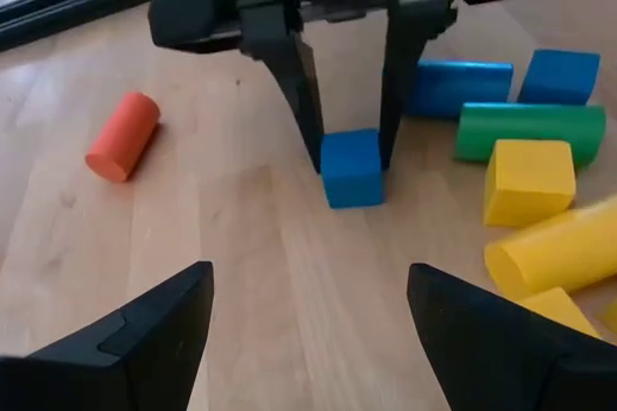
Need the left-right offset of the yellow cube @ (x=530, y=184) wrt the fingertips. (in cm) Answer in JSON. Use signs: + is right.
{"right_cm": 9.7}
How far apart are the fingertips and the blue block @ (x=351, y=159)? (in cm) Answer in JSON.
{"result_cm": 10.1}
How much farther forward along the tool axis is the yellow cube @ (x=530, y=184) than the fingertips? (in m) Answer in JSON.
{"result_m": 0.062}
